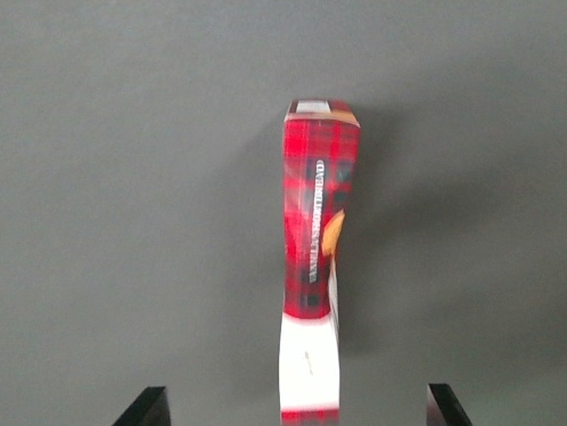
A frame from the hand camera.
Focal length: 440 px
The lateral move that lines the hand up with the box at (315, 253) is six millimetres right.
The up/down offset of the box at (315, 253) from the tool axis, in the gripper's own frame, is thirty-two millimetres up.
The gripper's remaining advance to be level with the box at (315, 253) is ninety-nine millimetres.
